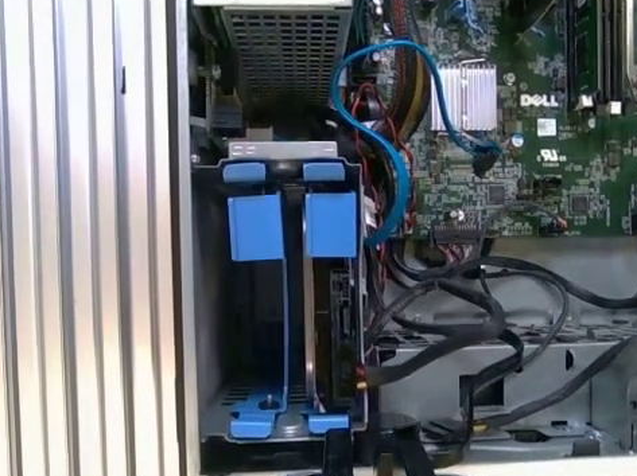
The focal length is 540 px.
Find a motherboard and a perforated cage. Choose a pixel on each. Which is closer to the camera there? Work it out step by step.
Motherboard: at (618, 123), depth ≈ 36.6 cm
Perforated cage: at (290, 49), depth ≈ 24.4 cm
Comparison: 24.4 < 36.6
Closer: perforated cage
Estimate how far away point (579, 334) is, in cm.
32.9
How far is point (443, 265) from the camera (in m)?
0.36
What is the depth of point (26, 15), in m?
0.35
